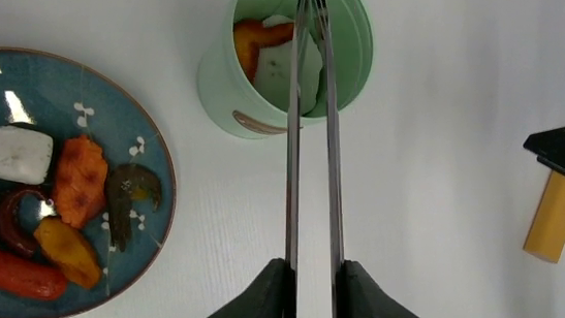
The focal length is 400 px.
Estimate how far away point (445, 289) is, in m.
0.532
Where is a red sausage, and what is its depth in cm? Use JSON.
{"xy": [19, 276], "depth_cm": 30.7}
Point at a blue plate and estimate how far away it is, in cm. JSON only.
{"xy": [44, 92], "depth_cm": 32.0}
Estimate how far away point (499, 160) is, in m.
0.548
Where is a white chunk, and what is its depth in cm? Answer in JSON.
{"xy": [22, 152], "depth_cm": 30.6}
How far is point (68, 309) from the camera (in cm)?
33.2
